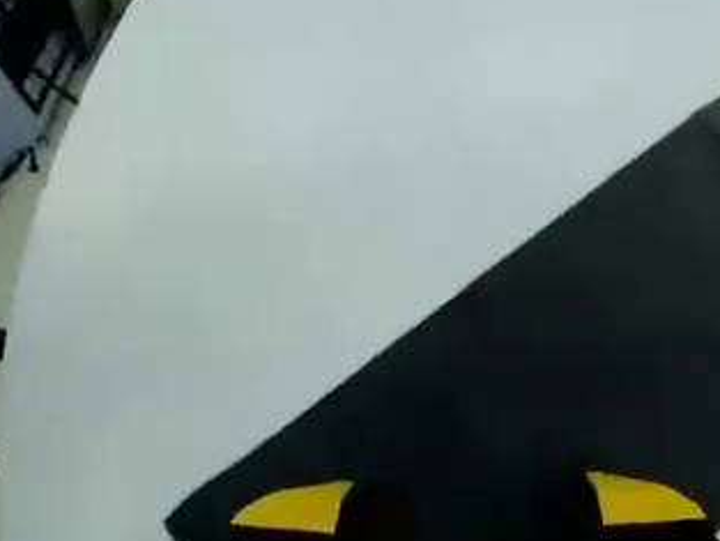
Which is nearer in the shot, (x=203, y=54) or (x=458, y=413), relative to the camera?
(x=458, y=413)

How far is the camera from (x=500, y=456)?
4.84 inches

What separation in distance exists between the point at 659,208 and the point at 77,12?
2.280 meters

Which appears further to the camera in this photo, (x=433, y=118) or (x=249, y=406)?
(x=433, y=118)

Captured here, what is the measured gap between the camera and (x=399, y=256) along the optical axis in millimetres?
160

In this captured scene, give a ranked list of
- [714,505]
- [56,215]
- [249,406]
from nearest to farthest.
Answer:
[714,505] → [249,406] → [56,215]

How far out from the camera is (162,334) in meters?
0.167

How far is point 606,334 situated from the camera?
0.131 meters

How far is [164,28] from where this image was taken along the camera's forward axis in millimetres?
275

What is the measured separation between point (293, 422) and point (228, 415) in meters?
0.023

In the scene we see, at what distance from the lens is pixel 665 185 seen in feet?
0.488

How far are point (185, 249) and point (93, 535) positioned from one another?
0.114m

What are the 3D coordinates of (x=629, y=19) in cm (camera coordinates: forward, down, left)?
(19.6, -12.9, -13.0)

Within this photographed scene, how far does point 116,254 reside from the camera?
7.48 inches

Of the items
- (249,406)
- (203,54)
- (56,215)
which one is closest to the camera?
(249,406)

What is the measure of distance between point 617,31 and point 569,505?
210 mm

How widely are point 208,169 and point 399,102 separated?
0.278 ft

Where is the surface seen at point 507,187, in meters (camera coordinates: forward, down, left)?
(0.163, -0.029, -0.051)

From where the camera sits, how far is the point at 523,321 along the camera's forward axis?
13.9 cm

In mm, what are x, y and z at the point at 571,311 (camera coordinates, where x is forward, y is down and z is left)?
(137, 13, -63)

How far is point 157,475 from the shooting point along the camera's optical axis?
14.3 centimetres

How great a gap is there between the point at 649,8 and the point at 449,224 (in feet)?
0.579

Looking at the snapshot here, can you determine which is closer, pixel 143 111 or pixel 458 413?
pixel 458 413
